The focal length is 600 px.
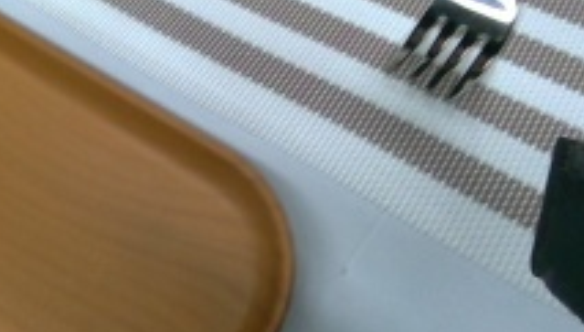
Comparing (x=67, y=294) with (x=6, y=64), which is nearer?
(x=67, y=294)

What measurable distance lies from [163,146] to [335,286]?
0.189 feet

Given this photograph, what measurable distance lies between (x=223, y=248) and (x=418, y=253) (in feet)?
0.159

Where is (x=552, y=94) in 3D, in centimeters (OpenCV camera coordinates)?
(7.1, -2.1, 18.0)

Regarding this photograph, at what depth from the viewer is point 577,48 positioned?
0.187m

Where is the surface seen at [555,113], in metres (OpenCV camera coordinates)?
(0.071, -0.015, 0.177)

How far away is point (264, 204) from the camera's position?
149 mm

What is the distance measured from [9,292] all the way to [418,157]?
0.113 m

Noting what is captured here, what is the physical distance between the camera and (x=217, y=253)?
0.498 ft

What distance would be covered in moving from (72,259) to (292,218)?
2.30 inches

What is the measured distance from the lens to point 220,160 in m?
0.154

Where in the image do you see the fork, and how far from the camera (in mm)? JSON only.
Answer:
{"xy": [486, 1], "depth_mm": 190}

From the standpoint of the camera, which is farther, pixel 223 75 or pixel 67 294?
pixel 223 75

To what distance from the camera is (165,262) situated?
0.151 metres

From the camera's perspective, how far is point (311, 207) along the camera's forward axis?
0.536 ft

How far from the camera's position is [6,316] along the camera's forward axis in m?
0.143

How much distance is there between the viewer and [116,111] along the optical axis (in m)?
0.164

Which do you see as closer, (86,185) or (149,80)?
(86,185)
